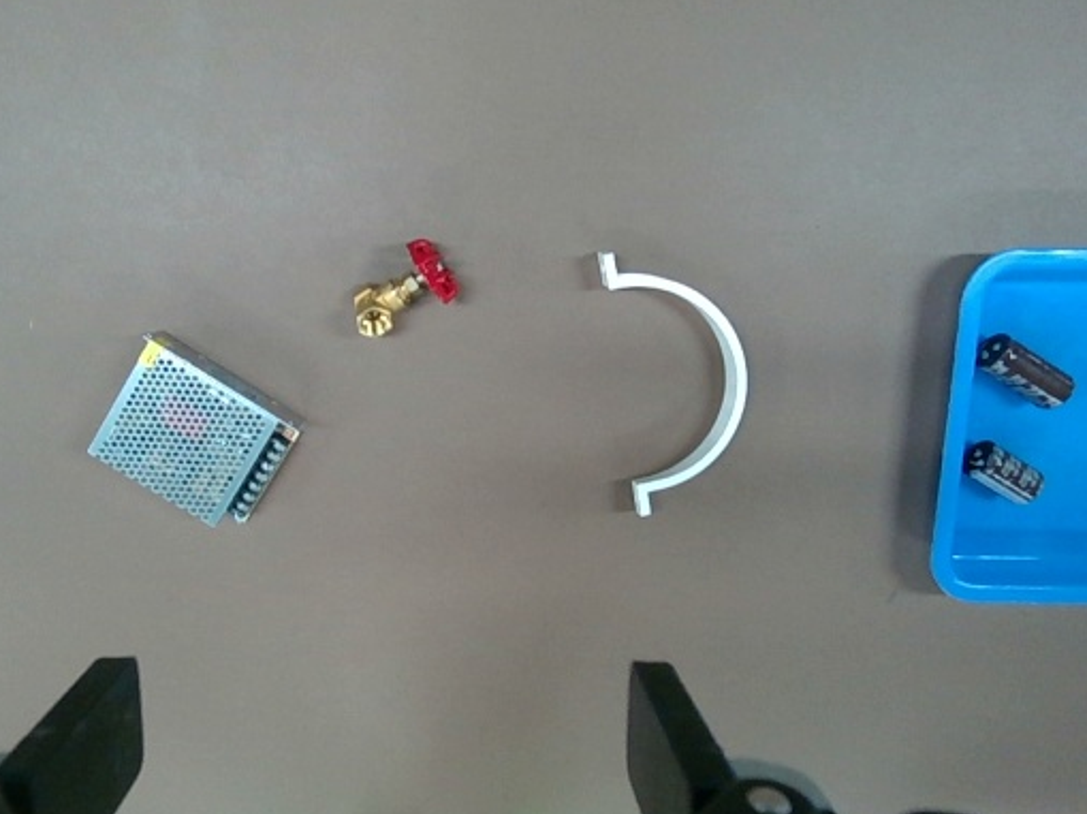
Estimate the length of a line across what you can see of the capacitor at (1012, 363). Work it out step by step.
Real size ≈ 7.0 cm
Opposite edges: (981, 343), (1065, 398)
Size in pixels = √((1065 - 981)² + (398 - 343)²) = 100 px
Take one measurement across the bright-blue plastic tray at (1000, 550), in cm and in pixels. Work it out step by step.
Real size ≈ 26.3 cm
Opposite edges: (1021, 251), (1021, 601)
Size in pixels = 601 - 251 = 350 px
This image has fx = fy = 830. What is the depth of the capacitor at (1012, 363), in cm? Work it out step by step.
Depth = focal length · real size / size in pixels = 830 · 7.0 / 100 = 58.1 cm
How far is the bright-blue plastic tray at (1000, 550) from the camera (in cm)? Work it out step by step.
Depth = focal length · real size / size in pixels = 830 · 26.3 / 350 = 62.4 cm
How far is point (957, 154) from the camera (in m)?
0.593
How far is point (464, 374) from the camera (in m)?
0.628
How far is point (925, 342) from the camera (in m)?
0.618
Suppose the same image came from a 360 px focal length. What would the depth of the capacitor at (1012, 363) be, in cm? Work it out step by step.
Depth = focal length · real size / size in pixels = 360 · 7.0 / 100 = 25.2 cm
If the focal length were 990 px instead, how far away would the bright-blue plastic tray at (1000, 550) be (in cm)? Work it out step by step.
Depth = focal length · real size / size in pixels = 990 · 26.3 / 350 = 74.4 cm
